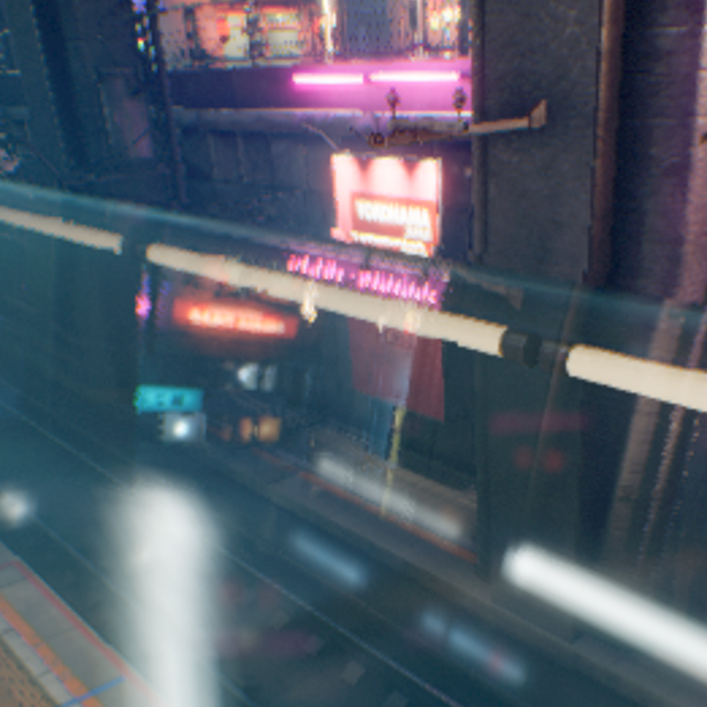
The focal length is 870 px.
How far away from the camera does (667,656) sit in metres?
10.6

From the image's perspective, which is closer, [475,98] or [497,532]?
[475,98]

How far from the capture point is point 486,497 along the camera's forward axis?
12.4 meters

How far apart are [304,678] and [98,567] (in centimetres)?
546

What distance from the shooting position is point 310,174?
17.9 m

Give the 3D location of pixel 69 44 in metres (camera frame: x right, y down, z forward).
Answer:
(-5.63, -5.91, 19.45)

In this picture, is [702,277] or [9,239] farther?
[9,239]

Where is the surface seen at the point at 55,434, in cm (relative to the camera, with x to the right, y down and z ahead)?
(-766, 232, 2306)

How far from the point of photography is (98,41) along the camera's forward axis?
63.7 ft

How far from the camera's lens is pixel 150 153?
18.4 metres

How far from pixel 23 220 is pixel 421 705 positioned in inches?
368

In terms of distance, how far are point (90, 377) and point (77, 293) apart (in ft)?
9.46

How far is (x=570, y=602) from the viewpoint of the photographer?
1092 cm

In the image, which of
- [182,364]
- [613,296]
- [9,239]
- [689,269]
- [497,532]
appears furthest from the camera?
[9,239]

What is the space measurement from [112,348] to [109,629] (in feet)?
28.0

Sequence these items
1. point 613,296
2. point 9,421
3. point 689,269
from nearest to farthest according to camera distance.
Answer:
1. point 613,296
2. point 689,269
3. point 9,421

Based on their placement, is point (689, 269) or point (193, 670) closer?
point (689, 269)

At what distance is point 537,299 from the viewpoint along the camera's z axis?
233 cm

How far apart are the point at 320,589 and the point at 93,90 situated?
1132 cm

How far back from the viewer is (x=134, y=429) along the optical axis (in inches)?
843

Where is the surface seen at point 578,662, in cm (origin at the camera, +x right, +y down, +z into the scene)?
(304, 419, 1096)

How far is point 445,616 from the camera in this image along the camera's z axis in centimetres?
1302

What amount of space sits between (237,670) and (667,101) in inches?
386
